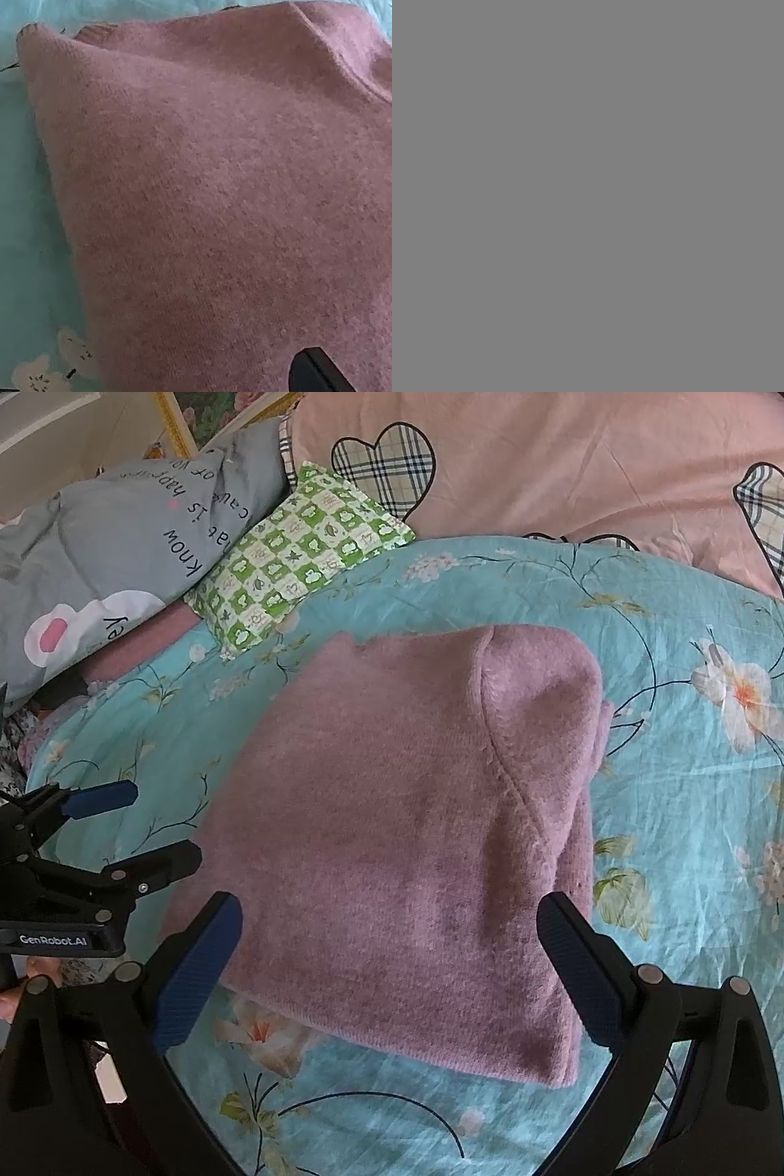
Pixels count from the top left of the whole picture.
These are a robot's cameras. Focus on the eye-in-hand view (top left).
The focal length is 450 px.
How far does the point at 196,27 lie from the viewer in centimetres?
27.8

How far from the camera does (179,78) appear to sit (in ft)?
0.726

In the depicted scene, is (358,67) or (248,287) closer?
(248,287)

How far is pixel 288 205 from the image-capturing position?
0.166m

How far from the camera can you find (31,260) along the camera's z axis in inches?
8.02

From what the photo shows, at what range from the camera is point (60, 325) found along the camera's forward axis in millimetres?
185

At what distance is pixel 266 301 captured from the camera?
0.467 feet

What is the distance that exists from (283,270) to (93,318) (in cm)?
6.9

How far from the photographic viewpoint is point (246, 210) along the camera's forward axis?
0.162 metres

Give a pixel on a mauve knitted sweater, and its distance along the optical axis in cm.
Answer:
(273, 236), 15.5 cm

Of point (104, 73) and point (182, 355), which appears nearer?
point (182, 355)

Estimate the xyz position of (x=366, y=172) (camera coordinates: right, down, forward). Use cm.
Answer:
(7.5, -1.1, 18.6)

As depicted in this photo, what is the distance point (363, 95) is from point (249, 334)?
15.3 cm

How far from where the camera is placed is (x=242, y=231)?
0.510ft

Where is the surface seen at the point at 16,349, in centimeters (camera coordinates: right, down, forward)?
(-7.6, 6.6, 17.4)

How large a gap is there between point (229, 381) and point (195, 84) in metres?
0.143

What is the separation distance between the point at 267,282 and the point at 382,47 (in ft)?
0.704
